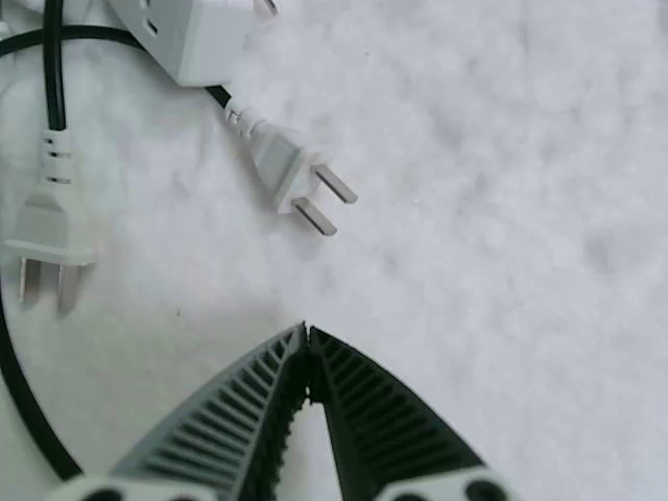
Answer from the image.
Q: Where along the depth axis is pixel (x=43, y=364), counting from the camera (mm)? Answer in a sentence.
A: Pixel (x=43, y=364) has a depth from the camera of 138 mm.
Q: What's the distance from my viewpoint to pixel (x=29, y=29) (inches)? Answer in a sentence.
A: Pixel (x=29, y=29) lies at roughly 5.9 in from the camera.
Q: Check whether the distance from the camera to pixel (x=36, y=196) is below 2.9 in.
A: No
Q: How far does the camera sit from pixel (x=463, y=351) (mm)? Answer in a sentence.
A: The camera sees pixel (x=463, y=351) at a depth of 135 mm.
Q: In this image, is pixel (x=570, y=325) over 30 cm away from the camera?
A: No
